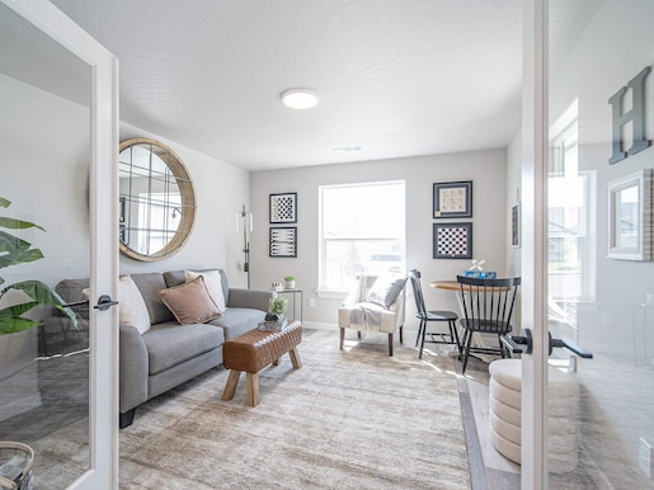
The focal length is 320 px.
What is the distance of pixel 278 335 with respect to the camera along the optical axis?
9.05 ft

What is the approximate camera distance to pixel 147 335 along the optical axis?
97.5 inches

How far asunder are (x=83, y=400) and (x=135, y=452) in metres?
0.66

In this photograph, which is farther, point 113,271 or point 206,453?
point 206,453

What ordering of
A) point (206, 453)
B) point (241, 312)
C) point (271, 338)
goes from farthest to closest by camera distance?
point (241, 312) > point (271, 338) > point (206, 453)

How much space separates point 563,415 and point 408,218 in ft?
12.1

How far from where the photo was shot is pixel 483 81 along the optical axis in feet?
8.30

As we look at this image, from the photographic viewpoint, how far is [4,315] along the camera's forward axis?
1141 millimetres

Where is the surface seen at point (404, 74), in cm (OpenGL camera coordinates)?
(54, 121, -241)

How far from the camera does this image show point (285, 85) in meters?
2.53

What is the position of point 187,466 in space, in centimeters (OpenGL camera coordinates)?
(-77, -121, -167)

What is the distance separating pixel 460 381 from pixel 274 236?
3.31 meters

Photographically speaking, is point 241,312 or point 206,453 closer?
point 206,453

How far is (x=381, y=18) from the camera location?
182 cm

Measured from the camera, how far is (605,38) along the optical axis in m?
1.10

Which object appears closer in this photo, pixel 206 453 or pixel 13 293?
pixel 13 293

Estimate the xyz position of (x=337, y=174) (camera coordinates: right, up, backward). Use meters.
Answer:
(0.13, 1.03, -4.90)

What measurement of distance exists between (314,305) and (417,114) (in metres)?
2.98

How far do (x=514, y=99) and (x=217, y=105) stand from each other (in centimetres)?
252

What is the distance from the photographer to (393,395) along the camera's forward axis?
8.66ft

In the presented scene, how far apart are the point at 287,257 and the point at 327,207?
99cm

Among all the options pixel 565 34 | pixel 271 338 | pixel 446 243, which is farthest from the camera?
pixel 446 243

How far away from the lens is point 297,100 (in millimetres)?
2693
